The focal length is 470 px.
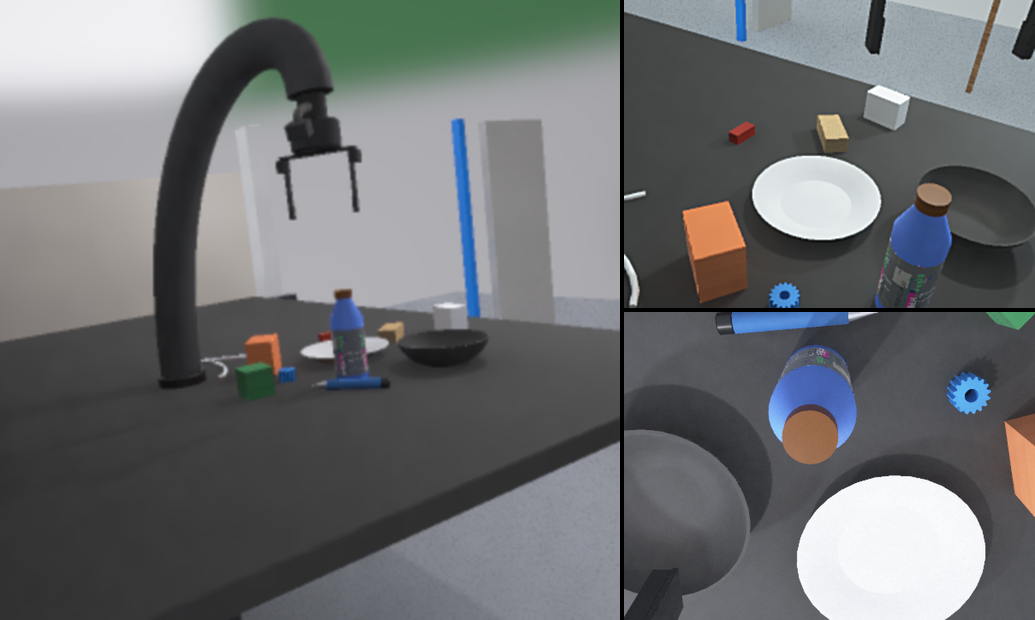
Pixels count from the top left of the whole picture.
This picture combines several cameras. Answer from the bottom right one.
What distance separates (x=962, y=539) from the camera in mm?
436

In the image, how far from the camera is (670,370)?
391 millimetres

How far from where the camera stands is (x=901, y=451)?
419 mm

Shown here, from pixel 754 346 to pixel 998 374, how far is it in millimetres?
203

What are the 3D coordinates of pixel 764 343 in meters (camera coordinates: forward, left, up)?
(0.383, 0.053, 0.099)

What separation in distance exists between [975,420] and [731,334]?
217mm

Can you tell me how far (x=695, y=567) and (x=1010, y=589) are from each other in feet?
1.016

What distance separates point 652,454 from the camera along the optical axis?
0.412m

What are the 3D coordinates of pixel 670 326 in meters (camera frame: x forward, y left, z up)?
(0.378, 0.126, 0.111)

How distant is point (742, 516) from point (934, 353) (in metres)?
0.211

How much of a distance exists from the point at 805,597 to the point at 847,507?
11.5 centimetres

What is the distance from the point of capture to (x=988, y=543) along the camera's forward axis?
0.454m

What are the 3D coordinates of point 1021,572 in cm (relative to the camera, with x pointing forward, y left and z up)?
(46.7, -19.0, -10.6)

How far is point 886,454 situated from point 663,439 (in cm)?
19.0

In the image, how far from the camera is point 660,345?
1.258 ft

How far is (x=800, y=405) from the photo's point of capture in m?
0.263

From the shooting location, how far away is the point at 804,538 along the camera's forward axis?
0.425 metres

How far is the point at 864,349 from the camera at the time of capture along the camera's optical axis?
38.5cm
